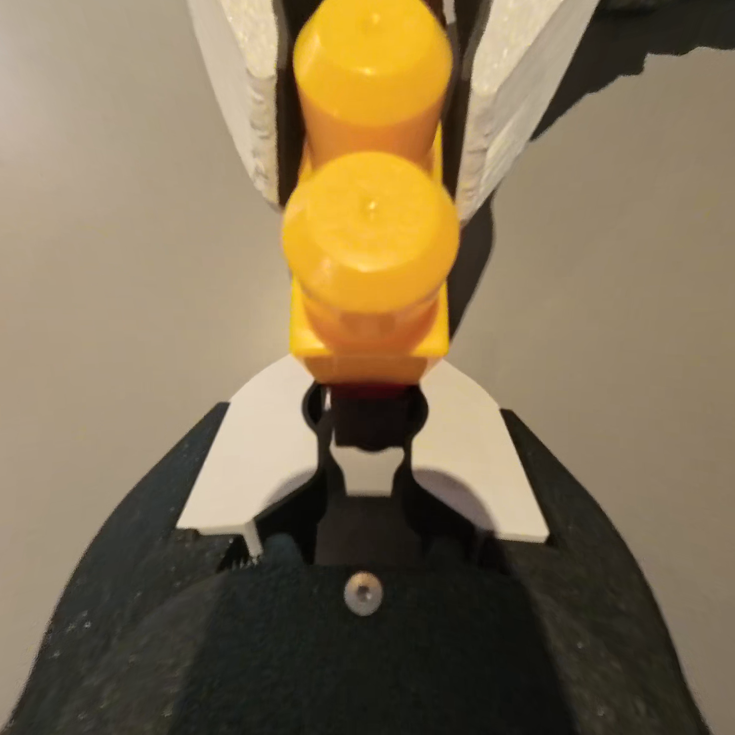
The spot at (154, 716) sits 37 millimeters from the camera.
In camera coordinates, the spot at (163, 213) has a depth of 159 millimeters.
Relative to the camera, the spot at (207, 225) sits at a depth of 158 millimeters.
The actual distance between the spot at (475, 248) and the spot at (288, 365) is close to 110 millimeters.
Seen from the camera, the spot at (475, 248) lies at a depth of 159 millimeters.
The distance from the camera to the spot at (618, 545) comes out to 60 millimeters.
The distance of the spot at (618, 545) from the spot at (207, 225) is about 189 millimeters.
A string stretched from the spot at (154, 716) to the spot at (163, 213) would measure 184 millimeters.
